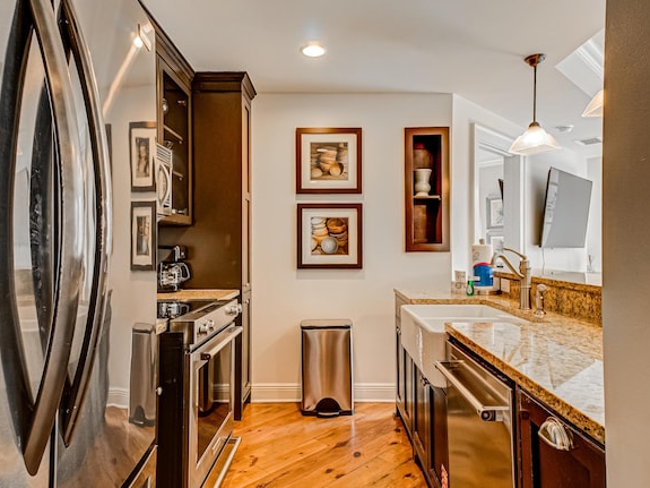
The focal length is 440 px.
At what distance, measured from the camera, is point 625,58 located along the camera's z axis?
58 centimetres

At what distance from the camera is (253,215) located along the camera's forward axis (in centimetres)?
367

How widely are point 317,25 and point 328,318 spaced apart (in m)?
2.18

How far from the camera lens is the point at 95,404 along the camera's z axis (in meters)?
0.87

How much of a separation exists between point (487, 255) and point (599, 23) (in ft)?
5.02

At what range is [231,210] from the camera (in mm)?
3260

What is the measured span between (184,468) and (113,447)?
100cm

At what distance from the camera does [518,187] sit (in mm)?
4719

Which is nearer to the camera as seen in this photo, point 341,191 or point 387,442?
point 387,442

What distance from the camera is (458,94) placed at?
369cm

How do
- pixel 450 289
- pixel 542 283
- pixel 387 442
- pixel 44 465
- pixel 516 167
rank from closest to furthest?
pixel 44 465
pixel 542 283
pixel 387 442
pixel 450 289
pixel 516 167

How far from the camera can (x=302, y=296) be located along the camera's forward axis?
12.1ft

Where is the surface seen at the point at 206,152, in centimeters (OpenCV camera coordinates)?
(-87, -67, 326)

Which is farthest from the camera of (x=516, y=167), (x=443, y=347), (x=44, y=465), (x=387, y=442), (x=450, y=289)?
(x=516, y=167)

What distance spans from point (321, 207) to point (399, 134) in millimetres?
891

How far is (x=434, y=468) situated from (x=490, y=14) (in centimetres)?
233

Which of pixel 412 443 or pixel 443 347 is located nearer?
pixel 443 347

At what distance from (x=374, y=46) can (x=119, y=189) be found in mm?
2275

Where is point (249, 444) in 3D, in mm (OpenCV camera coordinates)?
(-483, 1275, 2842)

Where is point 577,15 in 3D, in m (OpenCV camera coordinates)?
(1.37, -1.24, 2.41)

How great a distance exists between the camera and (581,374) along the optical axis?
111cm

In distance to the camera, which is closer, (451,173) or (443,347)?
(443,347)

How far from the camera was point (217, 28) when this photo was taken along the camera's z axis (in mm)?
2576
